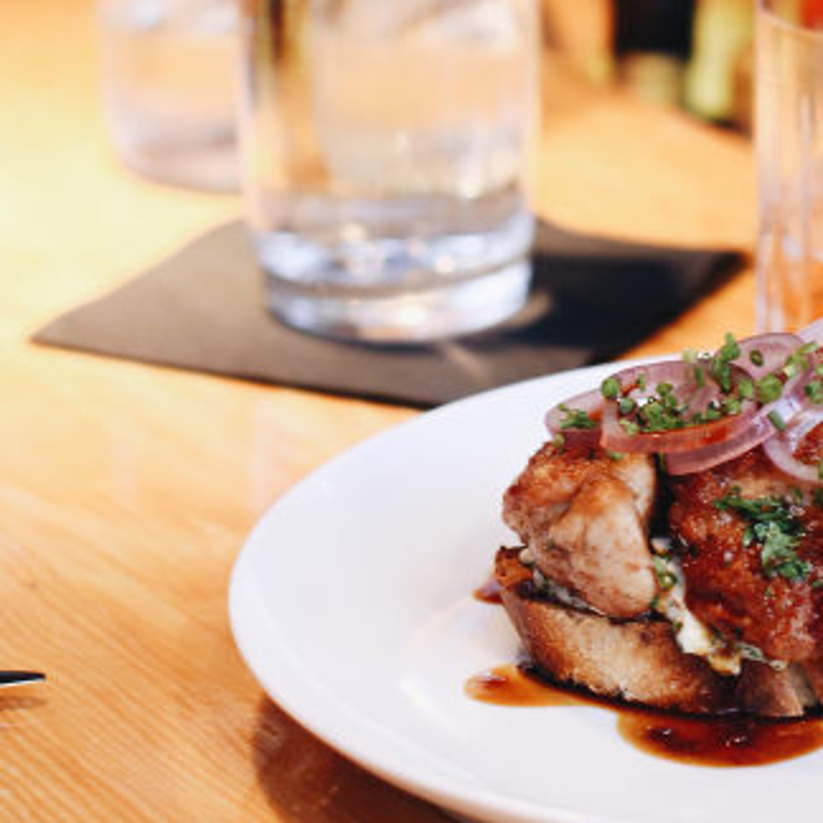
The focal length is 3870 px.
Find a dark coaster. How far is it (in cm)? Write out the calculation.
Position in the image: (430, 374)
Edge pixels: (39, 339), (740, 262)
Apparent span = sqrt((740 - 39)^2 + (339 - 262)^2) = 705 px
True span: about 17.1 cm
Distance from the camera = focal length * true span / apparent span = 3870 * 17.1 / 705 = 93.9 cm
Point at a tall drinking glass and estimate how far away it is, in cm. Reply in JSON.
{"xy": [389, 24], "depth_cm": 92.5}
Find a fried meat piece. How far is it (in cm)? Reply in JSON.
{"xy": [798, 552], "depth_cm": 74.0}
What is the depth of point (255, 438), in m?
0.888
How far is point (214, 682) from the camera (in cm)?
78.5
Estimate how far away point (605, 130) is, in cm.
108.1
